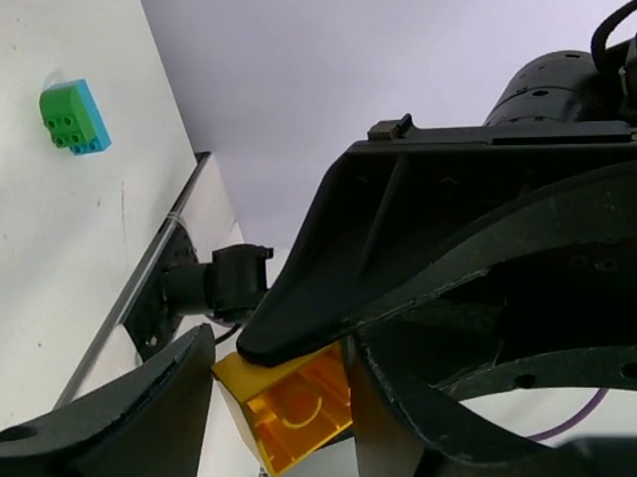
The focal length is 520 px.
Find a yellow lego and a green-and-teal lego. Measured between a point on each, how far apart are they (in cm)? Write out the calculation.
Yellow lego: at (293, 403), depth ≈ 13.5 cm
Green-and-teal lego: at (75, 124), depth ≈ 45.8 cm
Offset across the image ≈ 25.7 cm
Depth offset = 45.8 - 13.5 = 32.3 cm
Distance = sqrt(offset across the image^2 + depth offset^2) = sqrt(25.7^2 + 32.3^2) = 41.3 cm
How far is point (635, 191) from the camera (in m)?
0.128
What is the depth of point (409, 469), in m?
0.069
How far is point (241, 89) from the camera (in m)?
0.762
